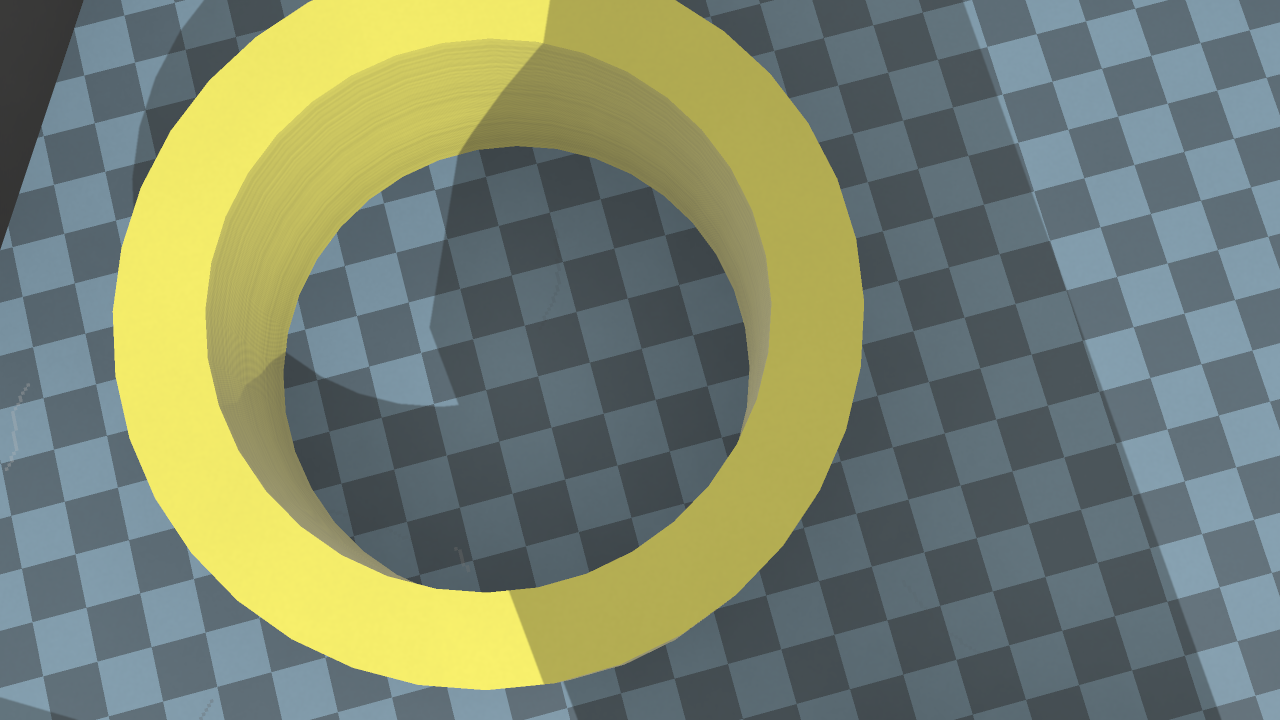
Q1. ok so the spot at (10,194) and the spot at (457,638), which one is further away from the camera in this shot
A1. The spot at (10,194)

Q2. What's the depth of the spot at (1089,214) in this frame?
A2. Around 27.2 centimetres

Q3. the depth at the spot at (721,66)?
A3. Around 22.6 centimetres

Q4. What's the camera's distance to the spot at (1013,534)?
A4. Around 26.2 centimetres

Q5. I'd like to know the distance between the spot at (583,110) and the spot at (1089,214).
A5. Around 8.7 centimetres

